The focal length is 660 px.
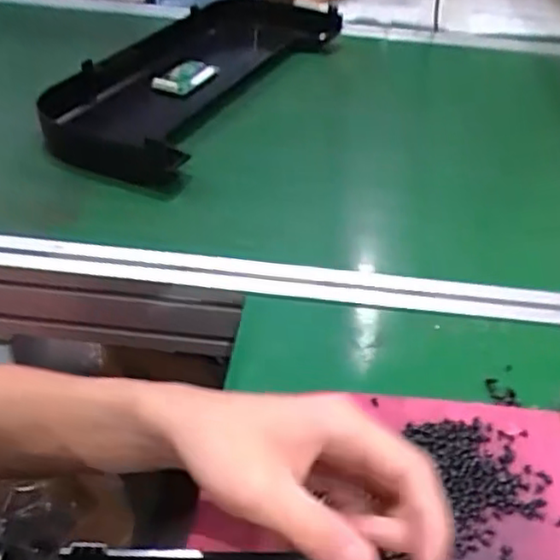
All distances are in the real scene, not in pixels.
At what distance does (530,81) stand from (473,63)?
0.10m

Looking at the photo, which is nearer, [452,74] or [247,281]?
[247,281]

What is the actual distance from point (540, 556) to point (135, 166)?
1.634ft

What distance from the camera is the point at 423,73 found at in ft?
3.47

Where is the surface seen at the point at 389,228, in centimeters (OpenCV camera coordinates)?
(23.8, -11.2, 142.1)

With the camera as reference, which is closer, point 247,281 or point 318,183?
point 247,281

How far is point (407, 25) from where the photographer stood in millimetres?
1108

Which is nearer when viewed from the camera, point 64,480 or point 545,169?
point 64,480

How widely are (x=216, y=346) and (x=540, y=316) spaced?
279 millimetres

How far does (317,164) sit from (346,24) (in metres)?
0.28

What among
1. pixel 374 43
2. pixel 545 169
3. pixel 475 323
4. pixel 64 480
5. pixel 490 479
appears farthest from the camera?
pixel 545 169

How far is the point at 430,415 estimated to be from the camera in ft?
1.43

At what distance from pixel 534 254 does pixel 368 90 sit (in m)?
0.54

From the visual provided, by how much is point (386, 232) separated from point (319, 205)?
163 millimetres

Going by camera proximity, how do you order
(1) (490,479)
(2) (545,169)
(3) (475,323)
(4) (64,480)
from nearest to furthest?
(1) (490,479)
(3) (475,323)
(4) (64,480)
(2) (545,169)

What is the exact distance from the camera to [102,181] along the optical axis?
0.66 meters

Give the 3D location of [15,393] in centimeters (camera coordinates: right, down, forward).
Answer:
(-16.1, 6.9, 40.0)

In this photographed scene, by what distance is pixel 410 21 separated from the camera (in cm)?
110.3

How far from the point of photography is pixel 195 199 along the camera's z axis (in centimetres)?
67.0

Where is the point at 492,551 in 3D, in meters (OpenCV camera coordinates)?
(0.120, 0.153, 0.366)

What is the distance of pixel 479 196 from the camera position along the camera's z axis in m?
1.31

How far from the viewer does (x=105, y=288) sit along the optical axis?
56.4 cm

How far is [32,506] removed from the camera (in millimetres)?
1072
